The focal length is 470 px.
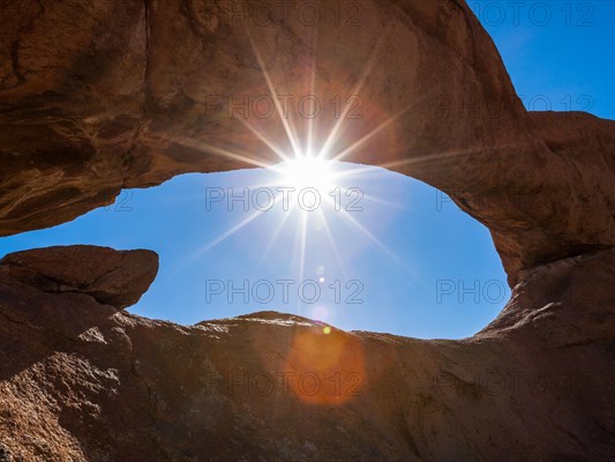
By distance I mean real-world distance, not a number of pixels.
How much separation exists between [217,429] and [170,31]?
339 cm

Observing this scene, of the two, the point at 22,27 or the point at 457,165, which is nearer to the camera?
the point at 22,27

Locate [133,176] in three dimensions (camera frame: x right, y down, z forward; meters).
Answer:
(-2.02, -0.64, 5.54)

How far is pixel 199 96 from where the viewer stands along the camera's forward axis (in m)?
4.71

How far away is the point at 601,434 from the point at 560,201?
14.1ft

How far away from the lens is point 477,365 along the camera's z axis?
5943mm

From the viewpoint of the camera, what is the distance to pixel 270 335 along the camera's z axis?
5253mm

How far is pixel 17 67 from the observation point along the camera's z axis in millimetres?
3567

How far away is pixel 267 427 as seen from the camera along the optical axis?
13.4 feet

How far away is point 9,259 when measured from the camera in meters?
4.79

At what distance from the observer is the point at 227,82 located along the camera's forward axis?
4.74 meters

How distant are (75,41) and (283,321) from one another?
3.55 metres

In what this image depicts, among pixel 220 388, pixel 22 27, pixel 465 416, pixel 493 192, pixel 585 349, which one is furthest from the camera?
pixel 493 192

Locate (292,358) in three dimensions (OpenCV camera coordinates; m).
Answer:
(-0.16, 1.35, 5.02)

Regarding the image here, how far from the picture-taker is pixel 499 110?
25.0 feet

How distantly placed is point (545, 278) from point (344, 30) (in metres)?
6.02

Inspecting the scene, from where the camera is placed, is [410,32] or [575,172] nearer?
[410,32]

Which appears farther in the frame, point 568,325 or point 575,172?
point 575,172

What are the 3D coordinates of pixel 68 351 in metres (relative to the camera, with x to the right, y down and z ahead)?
(-1.91, 0.96, 3.83)

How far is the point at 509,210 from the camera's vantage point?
8.46 metres

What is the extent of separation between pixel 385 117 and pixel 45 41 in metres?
3.89

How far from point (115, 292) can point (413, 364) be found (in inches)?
137

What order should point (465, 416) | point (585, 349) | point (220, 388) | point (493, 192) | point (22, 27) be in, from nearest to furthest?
point (22, 27) → point (220, 388) → point (465, 416) → point (585, 349) → point (493, 192)
